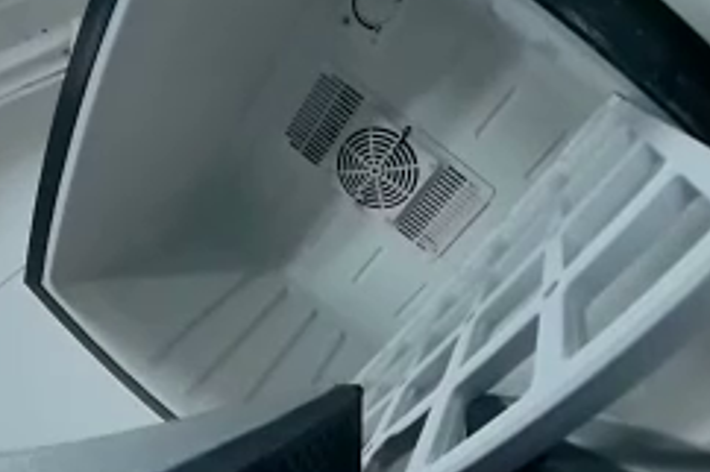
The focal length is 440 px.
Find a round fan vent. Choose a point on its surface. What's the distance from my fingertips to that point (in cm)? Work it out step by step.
Where the fingertips would meet: pixel (396, 384), depth ~ 10.7 cm
Round fan vent: pixel (374, 162), depth ~ 41.5 cm
Forward = object depth - fingertip depth = 41.5 - 10.7 = 30.8 cm
Right of the fingertips ~ -4.1 cm
Down from the fingertips ~ -6.7 cm
Total distance = sqrt(forward**2 + right**2 + down**2) = sqrt(30.8**2 + (-4.1)**2 + (-6.7)**2) = 31.8 cm
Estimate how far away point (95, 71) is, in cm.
22.3
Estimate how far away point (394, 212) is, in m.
0.425
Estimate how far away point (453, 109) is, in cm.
38.8
